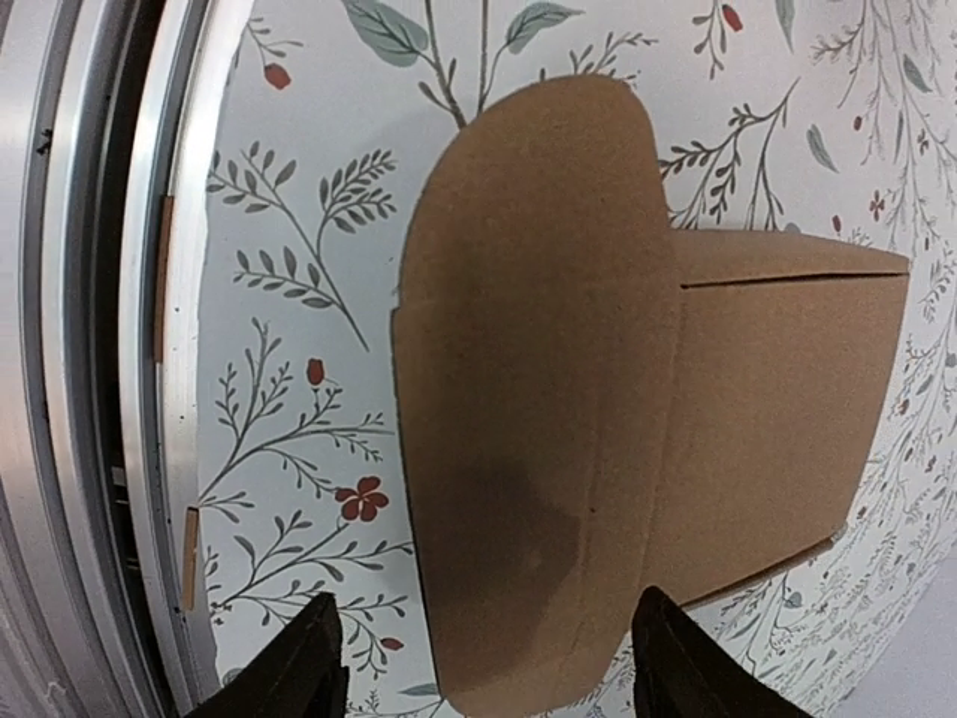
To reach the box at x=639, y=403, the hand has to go right.
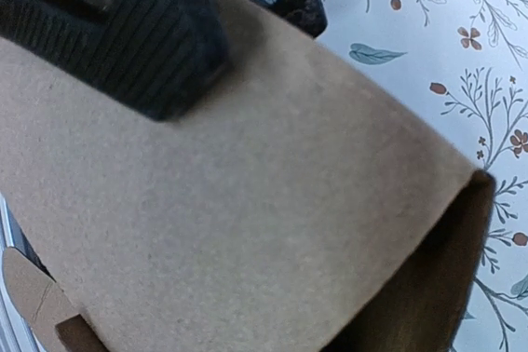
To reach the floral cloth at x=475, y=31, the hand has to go right.
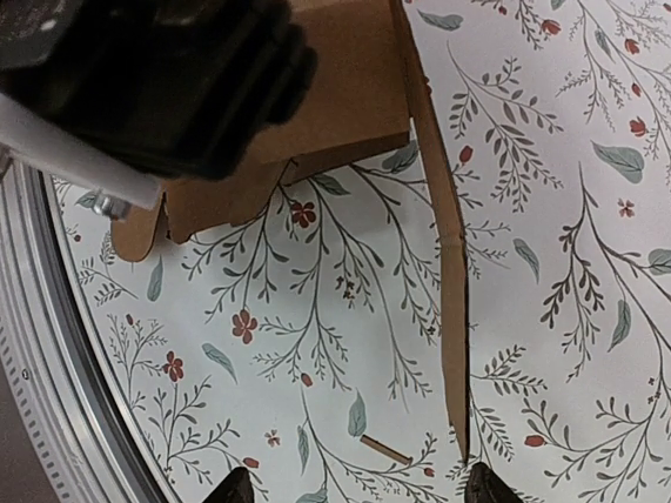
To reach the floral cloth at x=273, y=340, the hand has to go left.
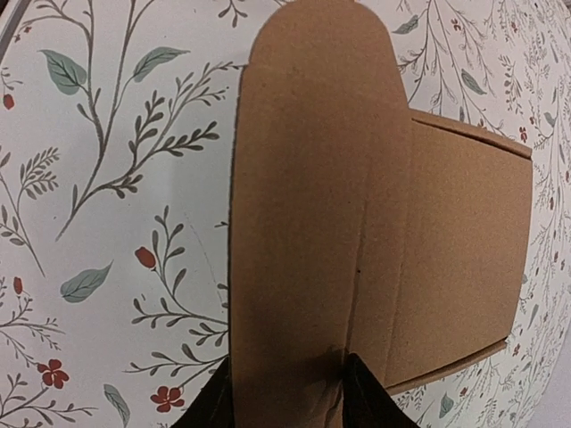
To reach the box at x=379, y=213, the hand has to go right.
